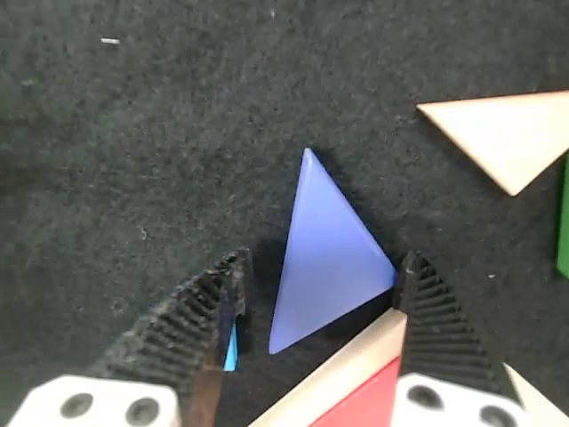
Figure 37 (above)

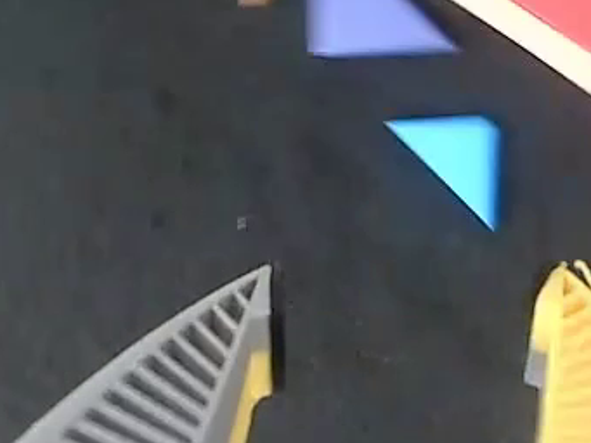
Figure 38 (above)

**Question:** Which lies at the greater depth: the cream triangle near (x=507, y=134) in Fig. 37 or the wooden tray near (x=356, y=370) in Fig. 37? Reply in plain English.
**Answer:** As for the cream triangle near (x=507, y=134) in Fig. 37 and the wooden tray near (x=356, y=370) in Fig. 37, the farther away is the wooden tray.

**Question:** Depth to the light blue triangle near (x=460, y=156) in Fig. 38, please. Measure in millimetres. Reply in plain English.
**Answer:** Relative to the camera, the light blue triangle near (x=460, y=156) in Fig. 38 sits at a depth of 254 mm.

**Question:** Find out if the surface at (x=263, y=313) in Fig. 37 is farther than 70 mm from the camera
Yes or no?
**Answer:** Yes.

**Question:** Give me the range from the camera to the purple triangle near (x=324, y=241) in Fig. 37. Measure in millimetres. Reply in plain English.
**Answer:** The purple triangle near (x=324, y=241) in Fig. 37 appears at a camera distance of 116 mm.

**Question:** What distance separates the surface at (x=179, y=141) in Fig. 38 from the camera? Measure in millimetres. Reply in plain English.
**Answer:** The camera is separated from the surface at (x=179, y=141) in Fig. 38 by 317 mm.

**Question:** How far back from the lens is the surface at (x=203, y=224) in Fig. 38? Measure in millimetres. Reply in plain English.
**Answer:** The surface at (x=203, y=224) in Fig. 38 appears at a camera distance of 318 mm.

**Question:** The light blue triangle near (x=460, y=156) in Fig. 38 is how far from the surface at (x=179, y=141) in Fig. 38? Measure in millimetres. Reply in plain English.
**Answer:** The estimated distance from the light blue triangle near (x=460, y=156) in Fig. 38 to the surface at (x=179, y=141) in Fig. 38 is 119 mm.

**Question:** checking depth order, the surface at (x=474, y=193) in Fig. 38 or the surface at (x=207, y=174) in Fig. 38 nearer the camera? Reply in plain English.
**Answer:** Measured from the camera, the closer of the surface at (x=474, y=193) in Fig. 38 and the surface at (x=207, y=174) in Fig. 38 is the surface at (x=474, y=193) in Fig. 38.

